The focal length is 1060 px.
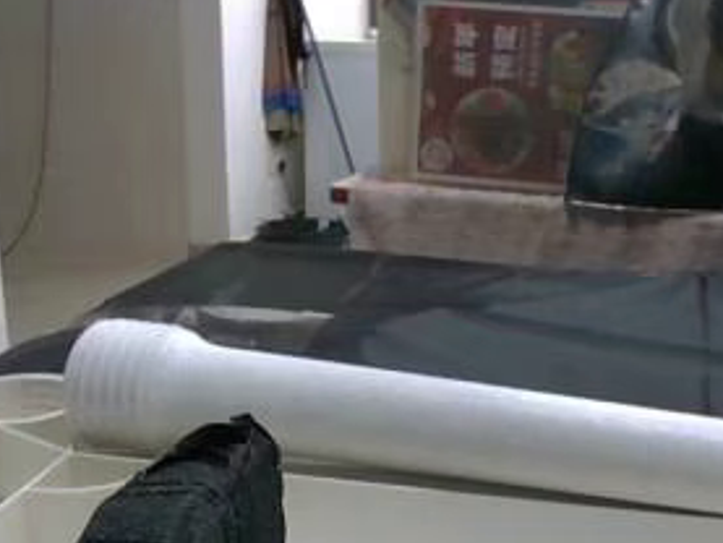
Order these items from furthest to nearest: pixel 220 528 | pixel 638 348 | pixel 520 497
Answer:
pixel 638 348 → pixel 520 497 → pixel 220 528

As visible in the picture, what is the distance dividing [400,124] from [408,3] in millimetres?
130

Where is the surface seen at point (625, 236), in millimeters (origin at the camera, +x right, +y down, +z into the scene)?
(275, -36, 1089)

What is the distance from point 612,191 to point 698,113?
120 millimetres

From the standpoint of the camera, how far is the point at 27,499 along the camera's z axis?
1.134 feet

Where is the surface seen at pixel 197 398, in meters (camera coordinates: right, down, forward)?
(-0.055, 0.044, 0.364)

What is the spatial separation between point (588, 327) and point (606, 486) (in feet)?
1.151

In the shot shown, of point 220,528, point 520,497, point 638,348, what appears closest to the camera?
point 220,528

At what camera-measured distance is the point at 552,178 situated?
1.149m

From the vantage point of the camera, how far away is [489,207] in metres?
1.134

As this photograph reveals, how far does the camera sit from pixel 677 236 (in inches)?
42.17

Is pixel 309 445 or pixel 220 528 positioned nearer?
pixel 220 528

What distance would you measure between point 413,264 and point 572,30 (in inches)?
16.26

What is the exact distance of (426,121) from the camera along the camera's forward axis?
118.4cm

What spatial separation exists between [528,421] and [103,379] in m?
0.148

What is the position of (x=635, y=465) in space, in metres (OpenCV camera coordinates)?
(0.084, 0.060, 0.316)

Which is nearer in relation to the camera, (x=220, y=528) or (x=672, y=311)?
(x=220, y=528)

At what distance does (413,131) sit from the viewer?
119.9 cm

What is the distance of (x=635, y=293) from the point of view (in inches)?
28.62

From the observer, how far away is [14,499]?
33.8 centimetres

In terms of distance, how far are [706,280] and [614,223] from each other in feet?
1.100

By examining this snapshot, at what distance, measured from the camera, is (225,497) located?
0.293 ft

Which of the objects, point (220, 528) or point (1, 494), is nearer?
point (220, 528)
